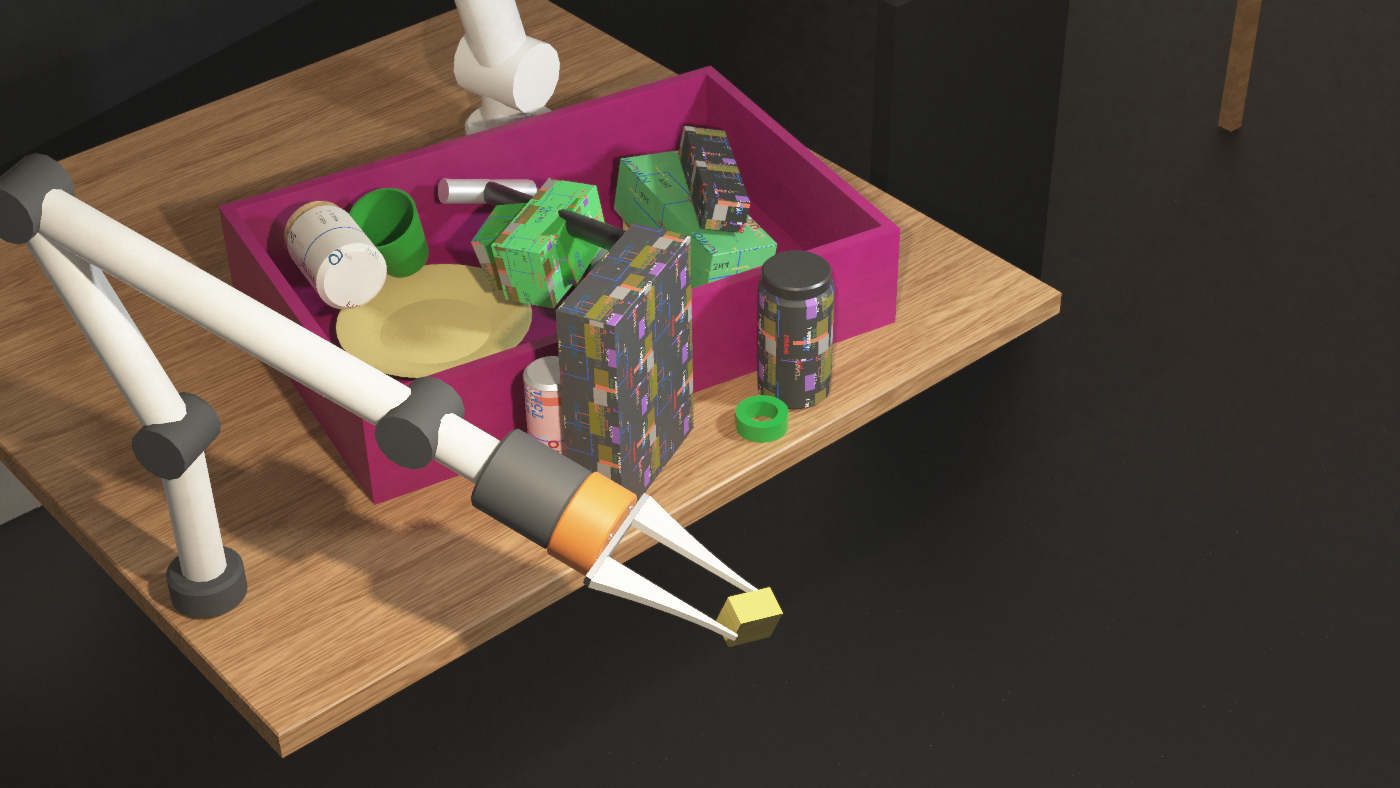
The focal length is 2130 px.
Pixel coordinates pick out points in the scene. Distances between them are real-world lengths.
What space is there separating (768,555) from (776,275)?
131.8 cm

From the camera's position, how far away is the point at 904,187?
11.384 ft

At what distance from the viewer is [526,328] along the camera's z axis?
2.24 m

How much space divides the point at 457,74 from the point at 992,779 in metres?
1.24

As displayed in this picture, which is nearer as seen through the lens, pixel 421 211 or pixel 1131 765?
pixel 421 211

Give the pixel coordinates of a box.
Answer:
[629,358]

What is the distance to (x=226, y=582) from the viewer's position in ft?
6.30

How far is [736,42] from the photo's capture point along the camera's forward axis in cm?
468.4

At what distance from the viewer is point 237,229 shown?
2.22 metres

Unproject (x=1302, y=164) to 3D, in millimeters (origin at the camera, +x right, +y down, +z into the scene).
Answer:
(1204, -459, 4254)

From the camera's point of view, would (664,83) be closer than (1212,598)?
Yes

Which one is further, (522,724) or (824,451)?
(824,451)

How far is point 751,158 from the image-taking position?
243.6cm

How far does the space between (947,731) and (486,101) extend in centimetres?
115.8

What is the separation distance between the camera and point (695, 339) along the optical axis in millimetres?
2148

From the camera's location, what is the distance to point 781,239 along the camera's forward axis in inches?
94.71

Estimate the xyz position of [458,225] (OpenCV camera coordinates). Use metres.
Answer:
(-0.274, -0.191, 2.412)

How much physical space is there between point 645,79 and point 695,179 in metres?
0.45
